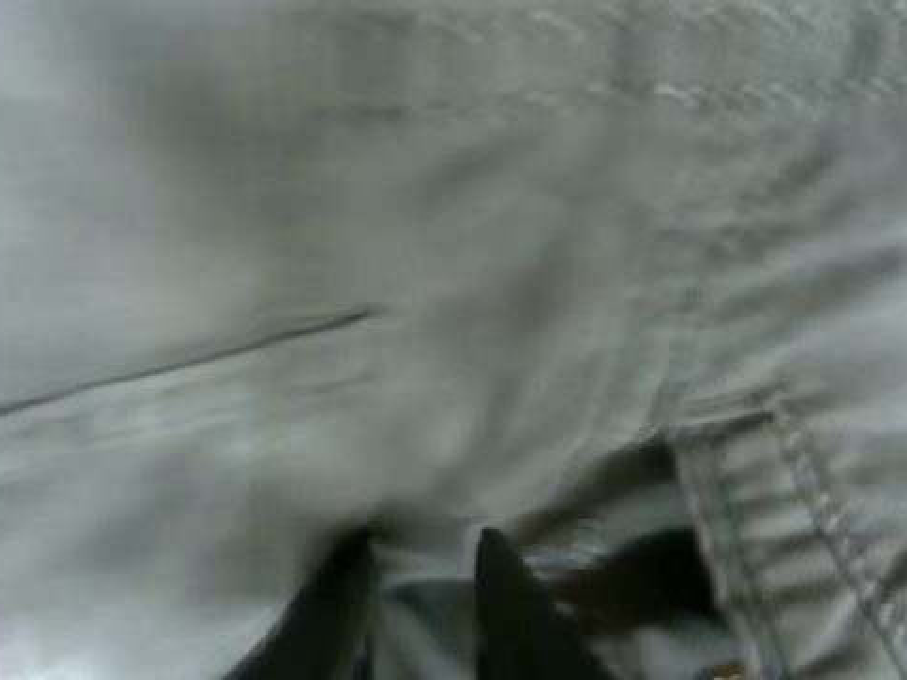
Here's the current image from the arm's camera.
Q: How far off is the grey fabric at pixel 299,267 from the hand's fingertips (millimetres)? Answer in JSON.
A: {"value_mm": 48}
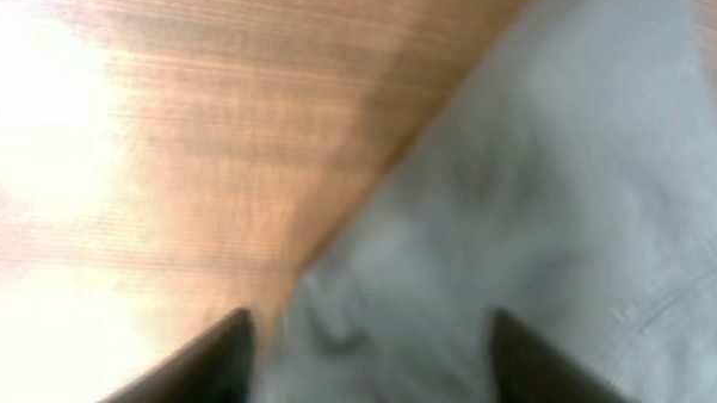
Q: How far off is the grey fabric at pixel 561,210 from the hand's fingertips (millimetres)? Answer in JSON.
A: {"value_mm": 167}
